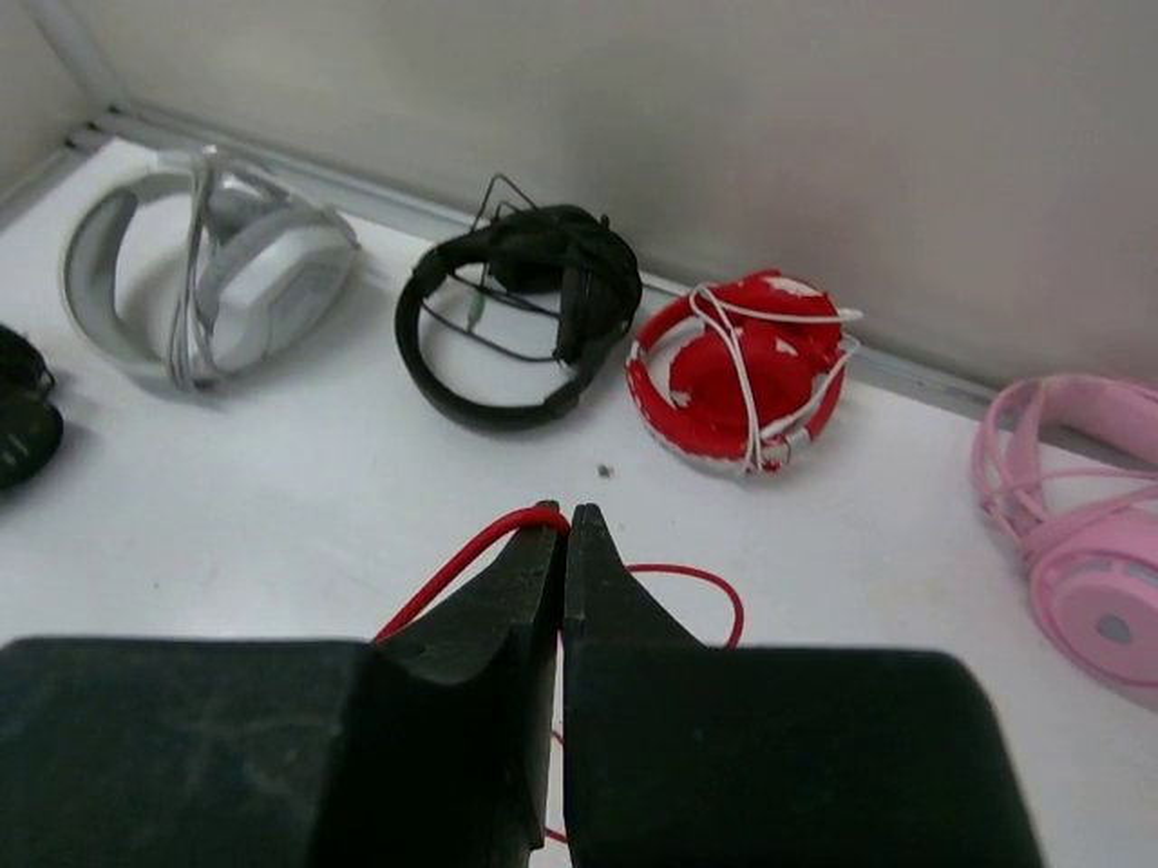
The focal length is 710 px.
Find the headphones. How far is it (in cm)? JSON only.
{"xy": [283, 252], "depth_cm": 46.6}
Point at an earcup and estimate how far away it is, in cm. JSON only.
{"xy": [1095, 583], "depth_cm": 37.8}
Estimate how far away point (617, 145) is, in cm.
50.5
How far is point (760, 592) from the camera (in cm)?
44.7
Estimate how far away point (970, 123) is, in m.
0.39
